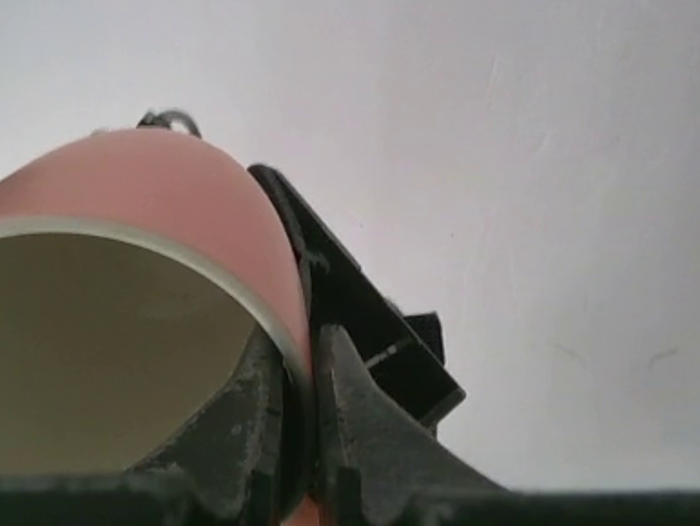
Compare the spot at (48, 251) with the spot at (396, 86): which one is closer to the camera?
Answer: the spot at (48, 251)
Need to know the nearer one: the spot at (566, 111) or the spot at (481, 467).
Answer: the spot at (481, 467)
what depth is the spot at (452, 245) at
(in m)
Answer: ~0.758 m
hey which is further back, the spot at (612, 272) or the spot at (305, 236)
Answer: the spot at (612, 272)
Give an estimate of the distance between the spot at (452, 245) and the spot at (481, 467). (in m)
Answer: ~0.689 m
